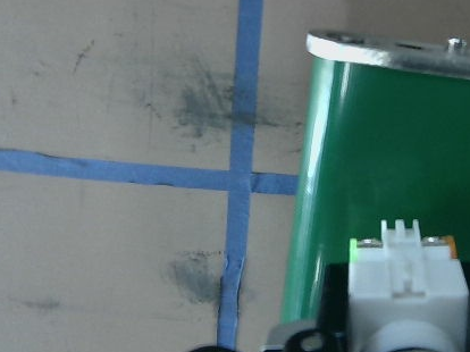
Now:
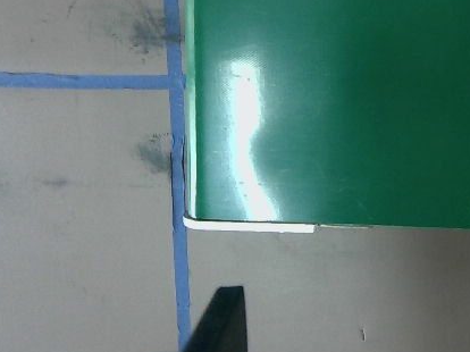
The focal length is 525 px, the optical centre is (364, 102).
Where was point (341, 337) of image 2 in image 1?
out of view
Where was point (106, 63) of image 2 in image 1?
[133, 145]
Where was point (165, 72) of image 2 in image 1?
[225, 166]
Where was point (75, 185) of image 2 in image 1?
[72, 310]
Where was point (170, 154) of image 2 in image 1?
[221, 280]
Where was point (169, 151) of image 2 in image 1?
[220, 276]
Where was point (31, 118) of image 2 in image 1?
[7, 214]
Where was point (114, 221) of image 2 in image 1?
out of view
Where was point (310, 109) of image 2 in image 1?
out of view
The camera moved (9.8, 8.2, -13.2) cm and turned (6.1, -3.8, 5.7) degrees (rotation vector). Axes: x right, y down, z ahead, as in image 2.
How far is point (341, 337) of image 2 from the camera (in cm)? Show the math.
Match in image 1: out of view, so can't triangulate
Estimated depth ≈ 40.7 cm
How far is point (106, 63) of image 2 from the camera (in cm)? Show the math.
Match in image 1: (133, 145)
Lens distortion: small
With the camera's turn undone = (133, 145) rotated by (-6.1, 3.8, -5.7) degrees = (178, 221)
Parallax in y = 221 - 63 = 158 px
Pixels from centre = 221 - 102 = 119 px
Depth = (focal length × move down - pixels from centre × move ahead) / parallax = (525 × 8.2 - 119 × (-13.2)) / 158 = (4305 - (-1570.8)) / 158 = 5875.8 / 158 = 37.2 cm
